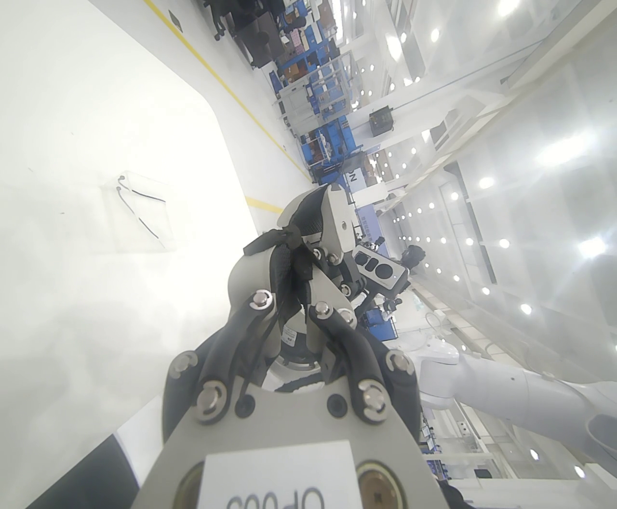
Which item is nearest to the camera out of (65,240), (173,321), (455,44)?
(65,240)

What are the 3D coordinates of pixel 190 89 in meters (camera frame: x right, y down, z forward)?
(-0.265, -0.405, 0.535)

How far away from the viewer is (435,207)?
9.284 meters

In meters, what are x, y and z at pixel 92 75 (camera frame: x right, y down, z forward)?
(-0.294, -0.255, 0.310)

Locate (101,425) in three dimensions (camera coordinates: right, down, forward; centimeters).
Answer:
(-19.6, 17.3, 21.5)

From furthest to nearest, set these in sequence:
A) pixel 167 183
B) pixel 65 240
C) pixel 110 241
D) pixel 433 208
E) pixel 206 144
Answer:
pixel 433 208 → pixel 206 144 → pixel 167 183 → pixel 110 241 → pixel 65 240

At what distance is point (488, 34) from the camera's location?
519.9cm

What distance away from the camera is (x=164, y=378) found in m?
0.284

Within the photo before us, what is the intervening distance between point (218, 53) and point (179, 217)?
3335 millimetres

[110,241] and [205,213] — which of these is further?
[205,213]

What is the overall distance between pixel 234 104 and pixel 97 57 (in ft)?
9.072

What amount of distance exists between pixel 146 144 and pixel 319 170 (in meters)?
6.766

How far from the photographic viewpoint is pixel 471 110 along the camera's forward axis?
19.558 feet

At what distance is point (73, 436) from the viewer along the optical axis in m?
0.196

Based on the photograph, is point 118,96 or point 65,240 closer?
point 65,240

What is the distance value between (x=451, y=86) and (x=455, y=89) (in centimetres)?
12.6

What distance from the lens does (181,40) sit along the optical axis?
1955 mm

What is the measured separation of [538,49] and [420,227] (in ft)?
19.584

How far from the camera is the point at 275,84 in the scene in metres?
4.949

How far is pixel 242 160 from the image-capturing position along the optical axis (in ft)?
7.662

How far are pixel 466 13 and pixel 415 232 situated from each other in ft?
22.051

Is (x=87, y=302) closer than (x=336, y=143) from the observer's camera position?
Yes

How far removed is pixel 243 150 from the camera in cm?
243.5
